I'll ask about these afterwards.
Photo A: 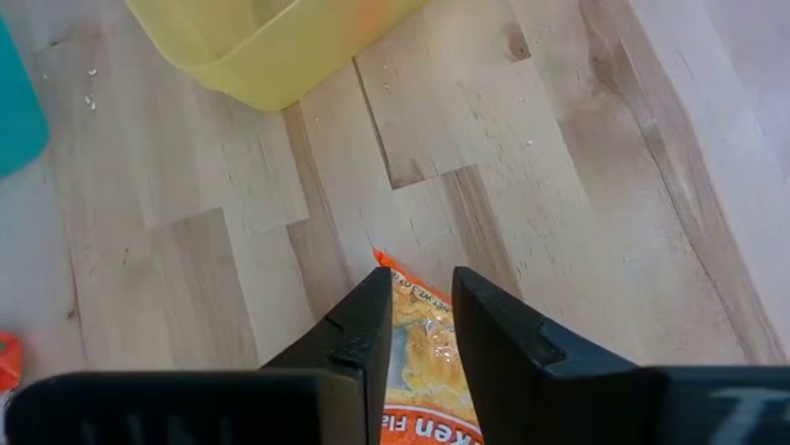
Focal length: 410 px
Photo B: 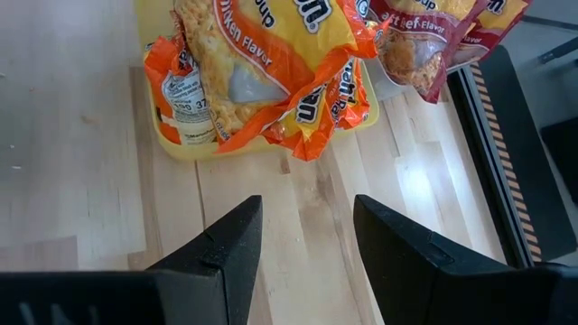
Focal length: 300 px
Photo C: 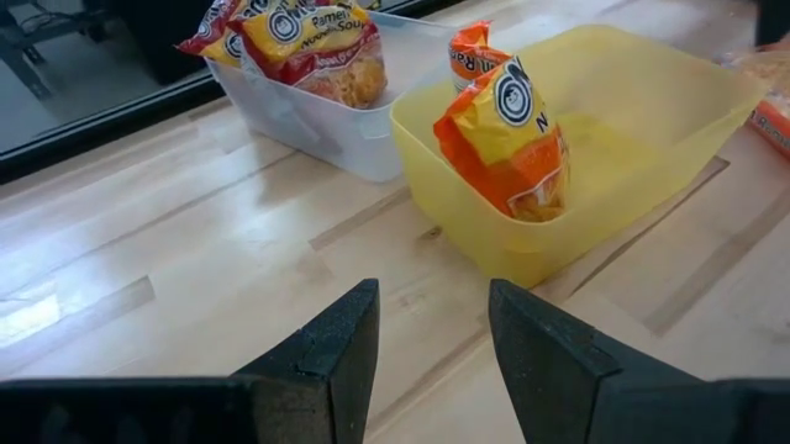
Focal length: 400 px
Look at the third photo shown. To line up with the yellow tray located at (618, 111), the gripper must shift right.
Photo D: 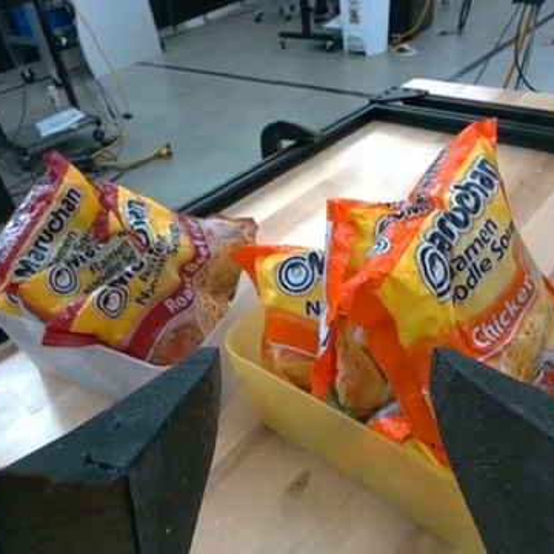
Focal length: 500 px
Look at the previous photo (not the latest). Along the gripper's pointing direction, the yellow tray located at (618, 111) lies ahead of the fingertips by 220mm.
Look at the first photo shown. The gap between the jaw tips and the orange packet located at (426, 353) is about 56mm.
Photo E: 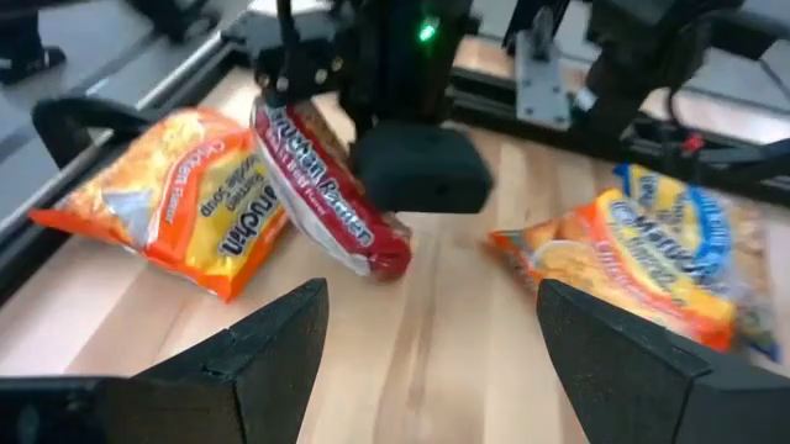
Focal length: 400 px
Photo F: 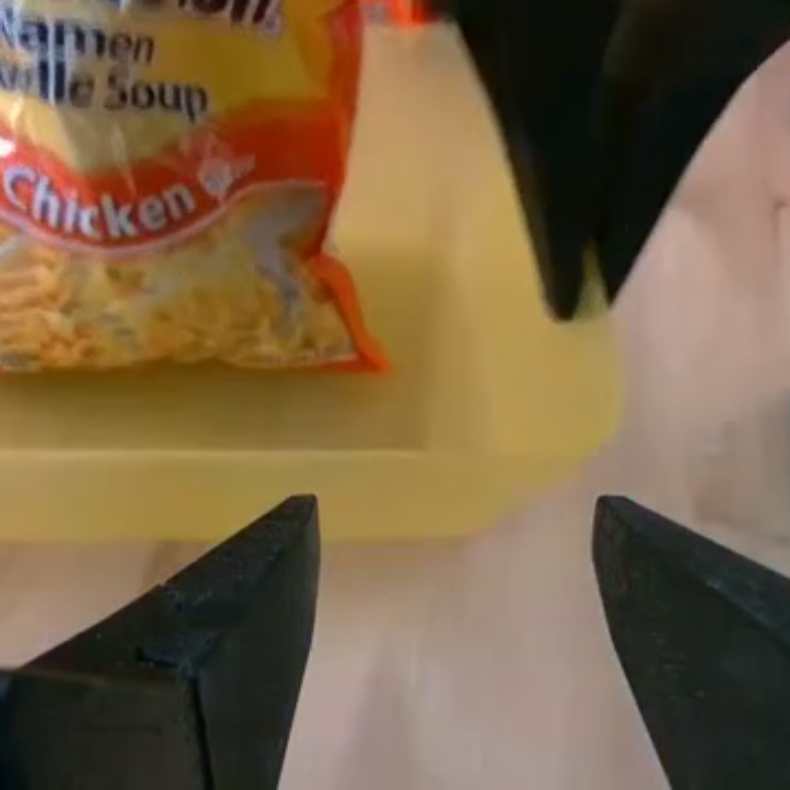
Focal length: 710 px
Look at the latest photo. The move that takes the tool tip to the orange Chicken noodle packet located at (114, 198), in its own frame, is 73mm to the left, 44mm up and 69mm forward.
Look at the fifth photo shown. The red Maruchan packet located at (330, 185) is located 112mm from the end effector's fingertips.
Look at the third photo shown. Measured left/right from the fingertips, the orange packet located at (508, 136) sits 40mm to the right.
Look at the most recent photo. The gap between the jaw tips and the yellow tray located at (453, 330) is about 135mm.
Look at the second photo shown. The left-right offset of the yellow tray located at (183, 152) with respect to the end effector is 87mm to the left.
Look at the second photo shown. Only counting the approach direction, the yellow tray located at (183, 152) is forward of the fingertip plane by 109mm.
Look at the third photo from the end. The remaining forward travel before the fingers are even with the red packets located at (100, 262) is 231mm.
